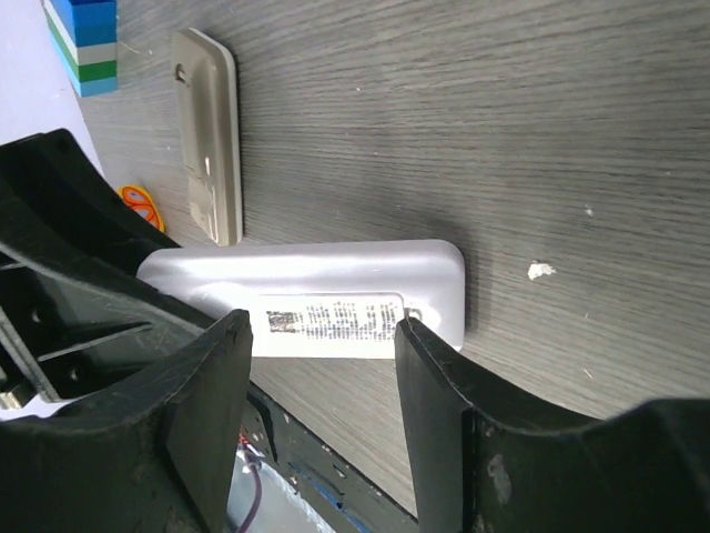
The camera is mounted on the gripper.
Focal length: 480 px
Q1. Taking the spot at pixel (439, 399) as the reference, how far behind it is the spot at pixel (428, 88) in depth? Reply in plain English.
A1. The spot at pixel (428, 88) sits deeper in the scene than the spot at pixel (439, 399), by 75mm.

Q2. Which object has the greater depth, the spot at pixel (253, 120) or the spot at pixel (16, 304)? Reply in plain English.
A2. Of the spot at pixel (253, 120) and the spot at pixel (16, 304), the camera is farther from the spot at pixel (253, 120).

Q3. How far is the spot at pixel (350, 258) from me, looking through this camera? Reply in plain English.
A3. The spot at pixel (350, 258) is at a depth of 177mm.

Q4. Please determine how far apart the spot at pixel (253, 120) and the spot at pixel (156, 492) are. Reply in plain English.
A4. The vector from the spot at pixel (253, 120) to the spot at pixel (156, 492) has a length of 226mm.

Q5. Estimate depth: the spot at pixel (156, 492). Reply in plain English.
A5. In this image, the depth of the spot at pixel (156, 492) is roughly 68mm.

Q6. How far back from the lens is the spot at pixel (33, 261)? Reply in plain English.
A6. The spot at pixel (33, 261) lies at roughly 165mm from the camera.

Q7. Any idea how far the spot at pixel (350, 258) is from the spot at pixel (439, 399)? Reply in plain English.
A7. distance from the spot at pixel (350, 258) to the spot at pixel (439, 399) is roughly 93mm

